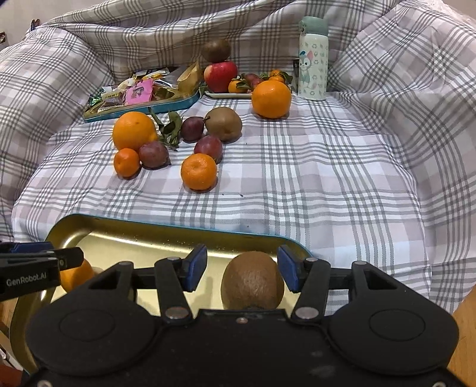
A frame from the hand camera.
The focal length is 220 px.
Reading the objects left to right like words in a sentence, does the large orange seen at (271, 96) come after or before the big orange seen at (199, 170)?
after
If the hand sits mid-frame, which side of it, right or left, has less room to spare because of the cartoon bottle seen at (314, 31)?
right
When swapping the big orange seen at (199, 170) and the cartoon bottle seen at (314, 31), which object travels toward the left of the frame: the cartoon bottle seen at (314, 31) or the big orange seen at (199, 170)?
the cartoon bottle
